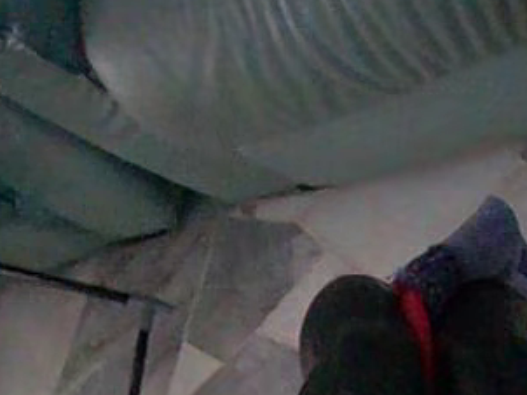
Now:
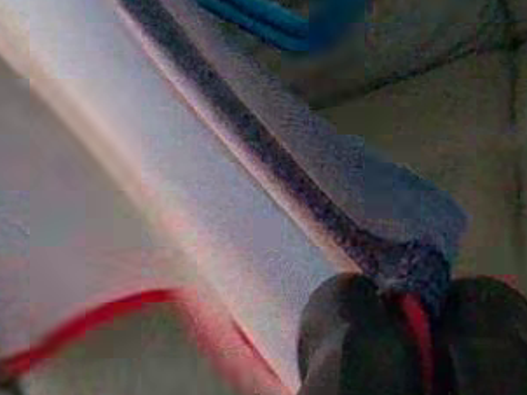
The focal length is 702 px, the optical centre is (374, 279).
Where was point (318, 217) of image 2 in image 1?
moved
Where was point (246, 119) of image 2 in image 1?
moved
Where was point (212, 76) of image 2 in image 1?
moved
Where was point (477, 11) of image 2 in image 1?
out of view
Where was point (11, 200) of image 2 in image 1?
out of view
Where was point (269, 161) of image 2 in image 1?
moved
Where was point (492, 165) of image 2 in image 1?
out of view
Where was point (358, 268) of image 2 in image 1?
moved
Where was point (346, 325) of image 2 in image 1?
on the gripper
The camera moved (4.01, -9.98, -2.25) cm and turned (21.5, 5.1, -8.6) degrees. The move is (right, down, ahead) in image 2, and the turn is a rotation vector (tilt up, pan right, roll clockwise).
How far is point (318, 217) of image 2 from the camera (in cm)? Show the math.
Match in image 1: it moved, so can't triangulate
Estimated depth ≈ 9.8 cm
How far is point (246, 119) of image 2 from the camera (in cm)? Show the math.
Match in image 1: it moved, so can't triangulate
Estimated depth ≈ 10.3 cm
